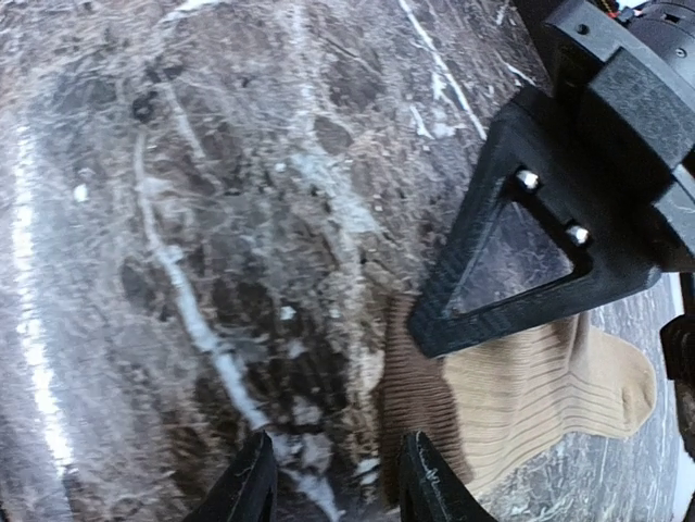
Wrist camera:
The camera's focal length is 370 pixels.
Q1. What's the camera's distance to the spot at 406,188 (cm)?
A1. 14.6 centimeters

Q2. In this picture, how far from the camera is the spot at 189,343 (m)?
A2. 0.095 meters

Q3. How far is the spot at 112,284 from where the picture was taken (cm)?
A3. 8.7 centimeters

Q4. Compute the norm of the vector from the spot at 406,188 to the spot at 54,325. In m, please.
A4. 0.131 meters

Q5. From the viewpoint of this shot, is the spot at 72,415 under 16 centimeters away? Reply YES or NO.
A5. YES

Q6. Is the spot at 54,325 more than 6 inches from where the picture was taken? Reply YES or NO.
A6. NO

